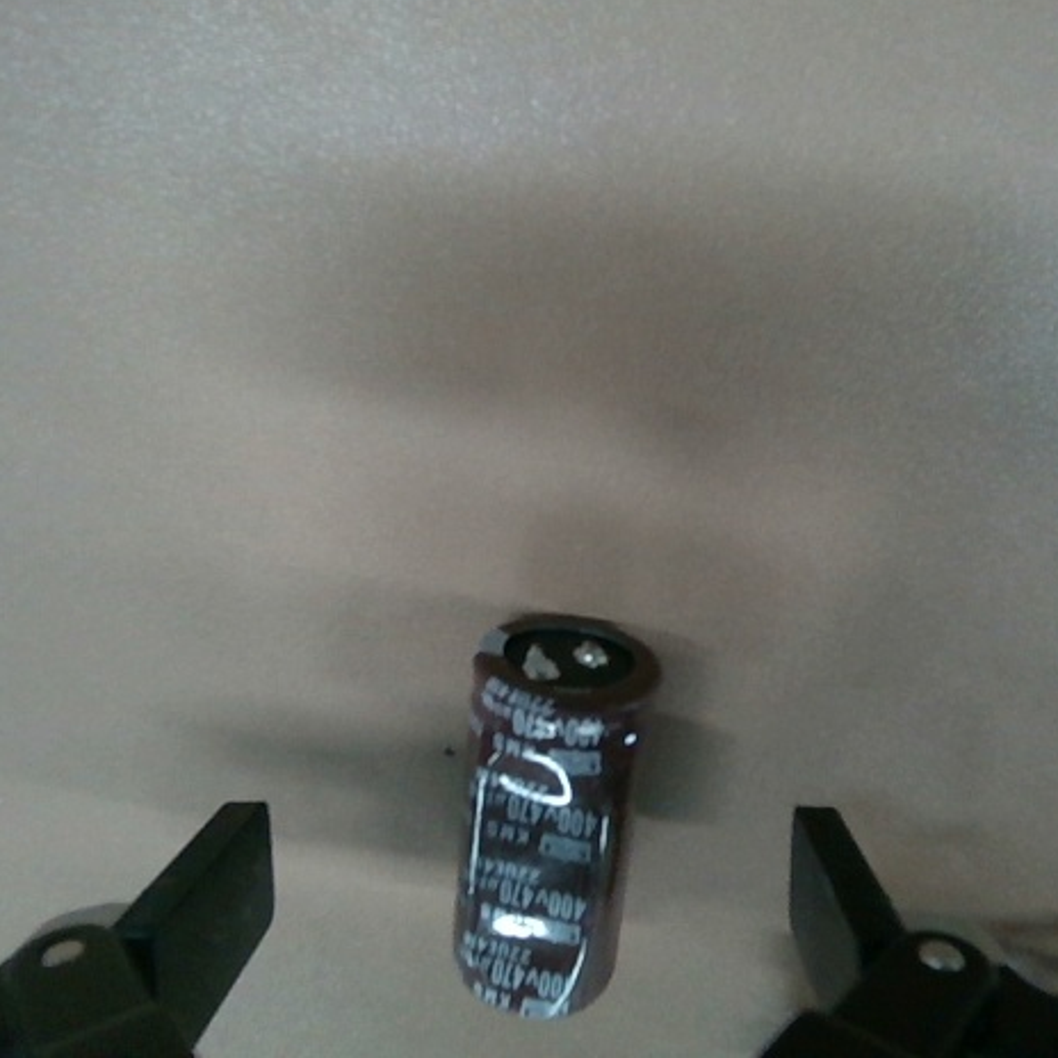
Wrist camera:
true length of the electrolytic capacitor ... 3 in.
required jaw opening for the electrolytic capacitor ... 1 in.
